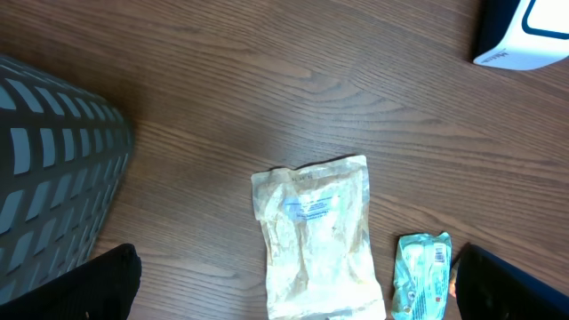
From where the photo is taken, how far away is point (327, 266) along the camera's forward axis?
37.2 cm

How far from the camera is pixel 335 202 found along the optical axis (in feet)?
1.181

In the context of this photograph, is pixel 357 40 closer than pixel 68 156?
No

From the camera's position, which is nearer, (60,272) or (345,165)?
(60,272)

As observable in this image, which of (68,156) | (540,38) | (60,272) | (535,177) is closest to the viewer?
(68,156)

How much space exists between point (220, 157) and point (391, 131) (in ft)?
0.742

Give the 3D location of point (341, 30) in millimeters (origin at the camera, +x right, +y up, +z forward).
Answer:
(69, 163, 360)

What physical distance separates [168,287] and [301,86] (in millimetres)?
320

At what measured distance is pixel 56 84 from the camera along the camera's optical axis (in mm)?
223

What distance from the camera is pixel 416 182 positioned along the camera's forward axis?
15.52 inches

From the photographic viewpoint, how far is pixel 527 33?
1.027ft

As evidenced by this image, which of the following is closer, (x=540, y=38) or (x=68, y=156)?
(x=68, y=156)

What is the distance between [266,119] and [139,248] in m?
0.238

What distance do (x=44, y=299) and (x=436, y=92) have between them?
0.423 metres

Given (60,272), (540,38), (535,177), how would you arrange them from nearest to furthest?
(60,272)
(540,38)
(535,177)

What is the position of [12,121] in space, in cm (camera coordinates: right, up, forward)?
(-13.9, 2.0, 14.4)

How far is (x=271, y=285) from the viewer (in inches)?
14.98

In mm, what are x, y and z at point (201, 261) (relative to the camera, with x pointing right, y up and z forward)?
(-114, -135, 386)

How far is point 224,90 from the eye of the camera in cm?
35.9

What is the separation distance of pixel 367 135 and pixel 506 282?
31.8 centimetres

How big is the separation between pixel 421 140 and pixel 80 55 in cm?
44.1

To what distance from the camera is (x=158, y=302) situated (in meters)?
0.389

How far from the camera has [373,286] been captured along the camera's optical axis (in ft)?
1.272
